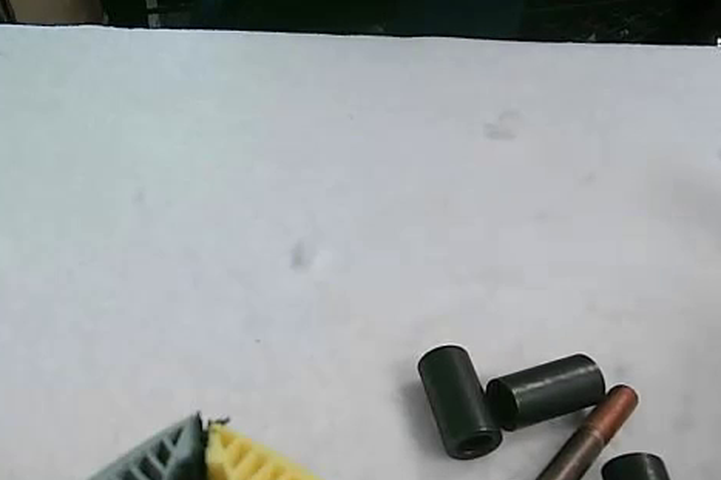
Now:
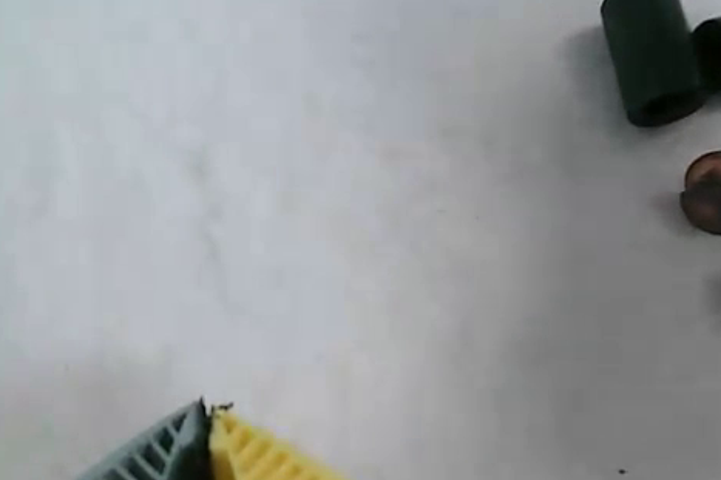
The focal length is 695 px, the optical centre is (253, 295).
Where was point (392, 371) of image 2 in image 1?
out of view
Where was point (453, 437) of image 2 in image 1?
out of view
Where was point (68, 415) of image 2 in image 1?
out of view
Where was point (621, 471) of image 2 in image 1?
out of view
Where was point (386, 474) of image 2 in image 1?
out of view
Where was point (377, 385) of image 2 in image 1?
out of view
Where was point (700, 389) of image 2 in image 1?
out of view
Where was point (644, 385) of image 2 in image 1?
out of view
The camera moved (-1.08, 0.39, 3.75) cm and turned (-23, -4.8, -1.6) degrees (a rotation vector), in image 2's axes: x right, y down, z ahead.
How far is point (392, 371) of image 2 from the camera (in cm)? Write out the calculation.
Same point in image 1: out of view, so can't triangulate
Depth by eye ~ 15.9 cm
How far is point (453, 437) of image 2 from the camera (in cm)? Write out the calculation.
Same point in image 1: out of view, so can't triangulate
Depth by eye ~ 15.3 cm
